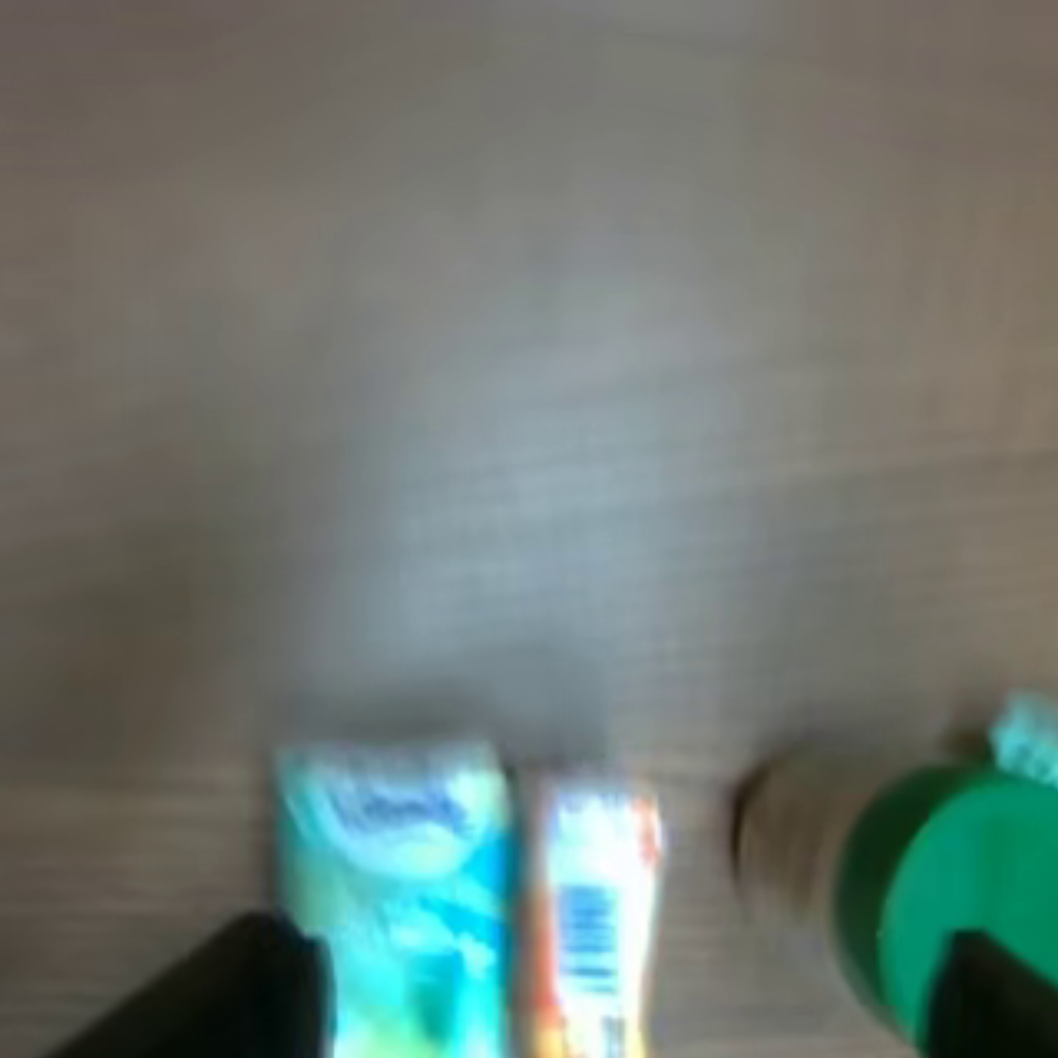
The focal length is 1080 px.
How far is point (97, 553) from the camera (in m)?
0.257
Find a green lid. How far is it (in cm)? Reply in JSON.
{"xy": [983, 854], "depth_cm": 22.2}
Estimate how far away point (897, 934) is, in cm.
21.7
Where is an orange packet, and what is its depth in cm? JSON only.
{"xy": [600, 824], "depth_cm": 23.3}
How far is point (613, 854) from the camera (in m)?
0.233
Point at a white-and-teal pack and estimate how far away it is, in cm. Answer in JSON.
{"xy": [395, 811], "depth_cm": 23.9}
